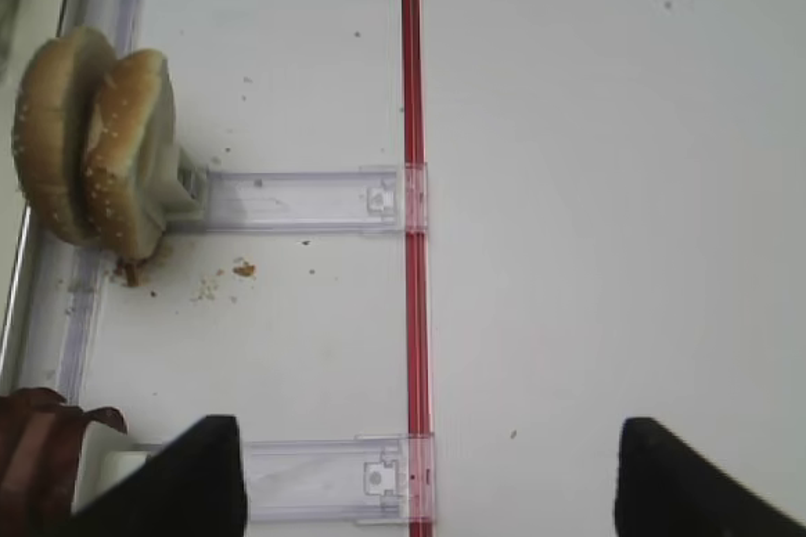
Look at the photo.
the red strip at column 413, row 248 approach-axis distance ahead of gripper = 23 centimetres.
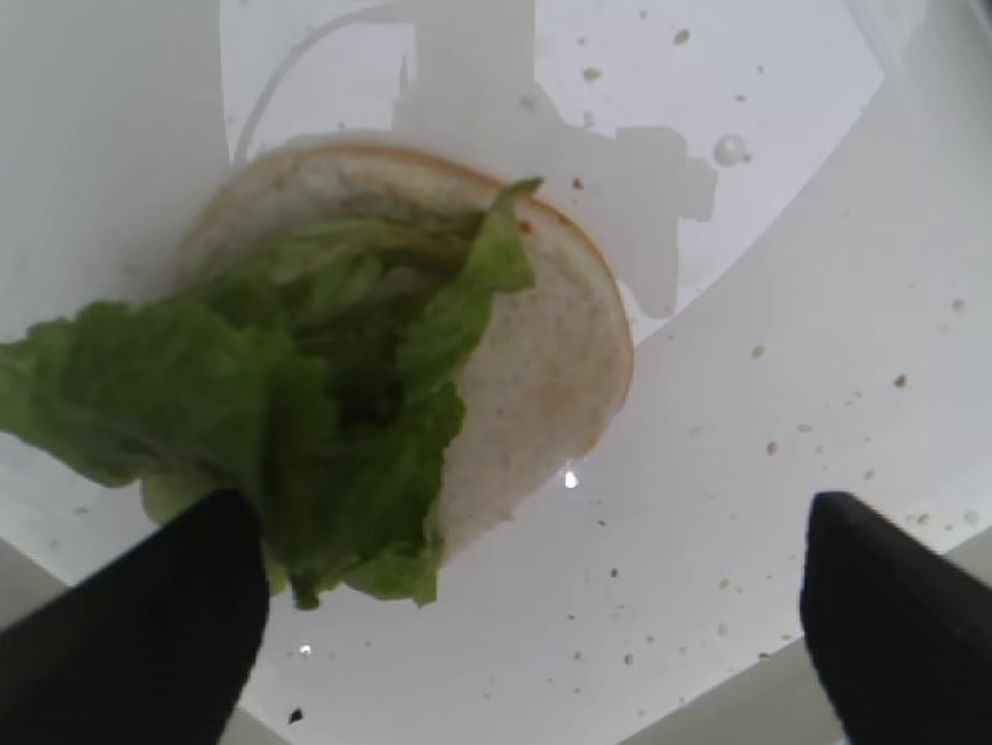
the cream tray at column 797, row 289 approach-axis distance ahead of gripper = 6 centimetres.
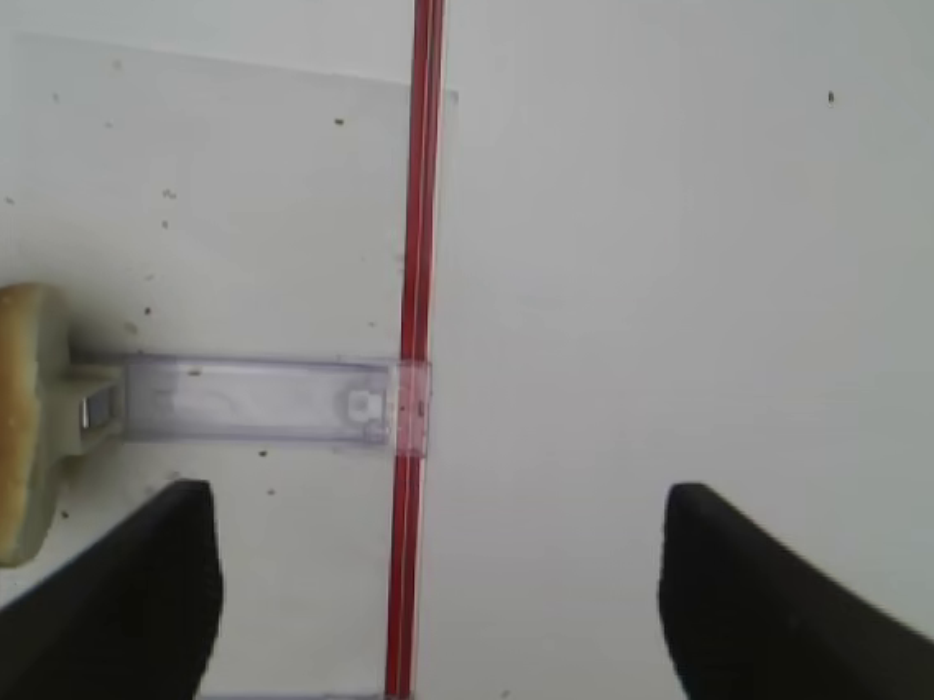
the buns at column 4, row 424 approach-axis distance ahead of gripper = 10 centimetres.
